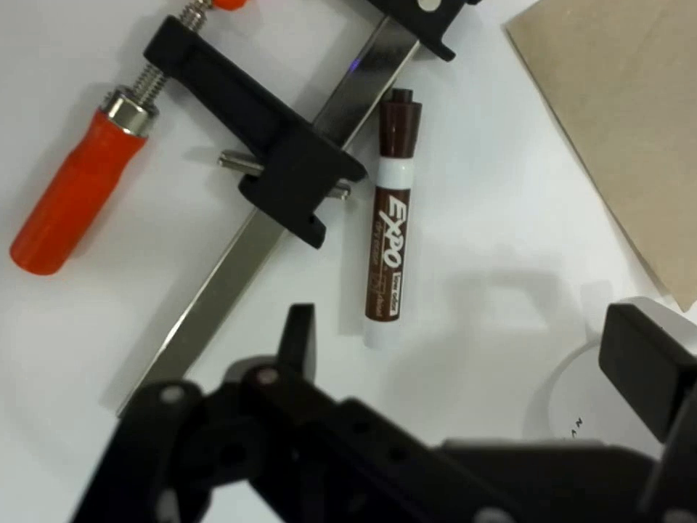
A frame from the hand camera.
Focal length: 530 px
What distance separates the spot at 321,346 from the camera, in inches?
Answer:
10.4
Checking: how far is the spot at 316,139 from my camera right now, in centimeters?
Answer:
21.0
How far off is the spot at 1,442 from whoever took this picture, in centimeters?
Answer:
27.8
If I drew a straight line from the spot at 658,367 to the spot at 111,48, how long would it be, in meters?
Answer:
0.222
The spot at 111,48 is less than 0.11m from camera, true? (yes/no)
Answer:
no
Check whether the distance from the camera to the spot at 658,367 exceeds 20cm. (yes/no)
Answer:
no
